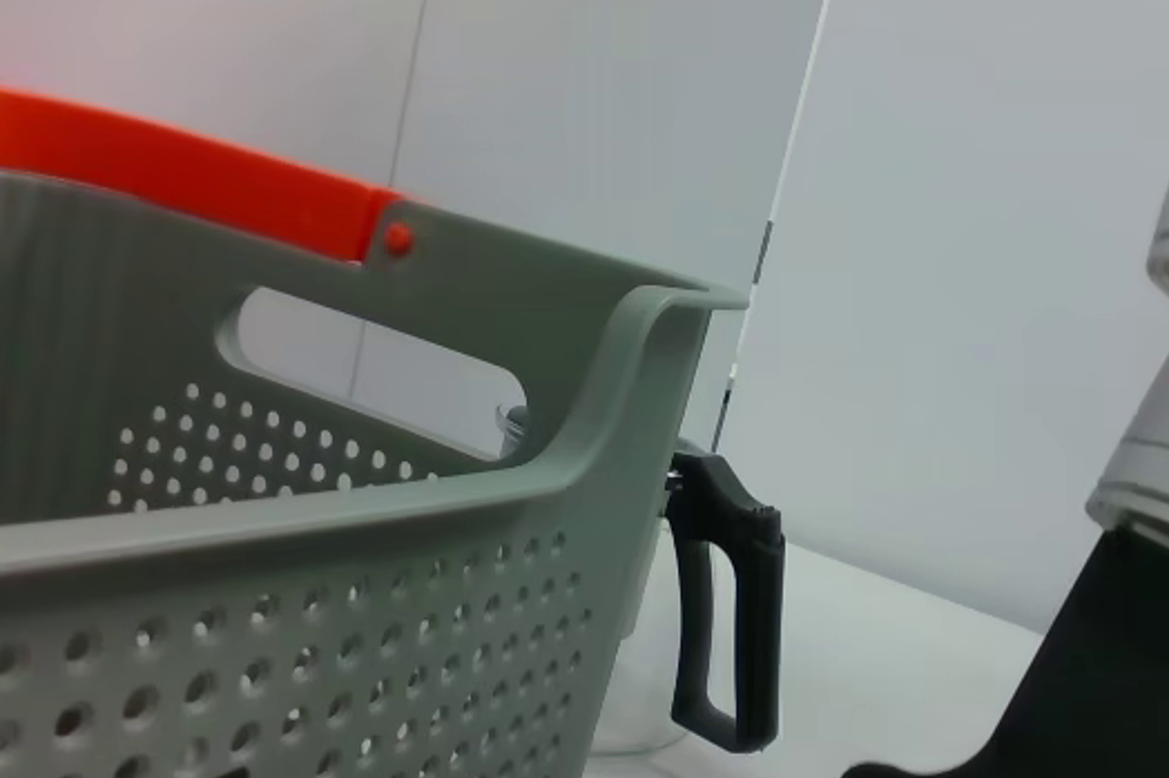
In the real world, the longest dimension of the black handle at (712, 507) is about eleven centimetres.
